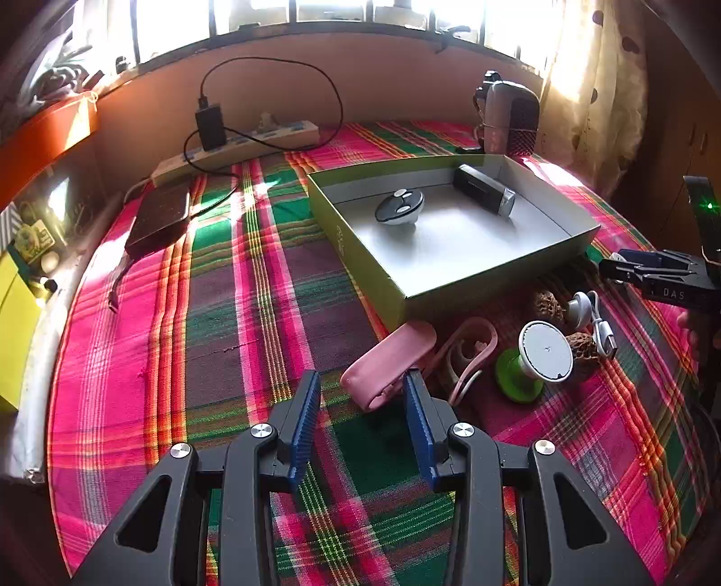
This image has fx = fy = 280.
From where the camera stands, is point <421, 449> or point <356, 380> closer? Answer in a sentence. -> Of point <421, 449> and point <356, 380>, the one in front from the camera's view is point <421, 449>.
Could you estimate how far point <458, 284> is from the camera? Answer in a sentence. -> The camera is separated from point <458, 284> by 13.0 centimeters.
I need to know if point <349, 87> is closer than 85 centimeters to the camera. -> yep
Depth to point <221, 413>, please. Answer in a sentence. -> The depth at point <221, 413> is 12.0 centimeters.
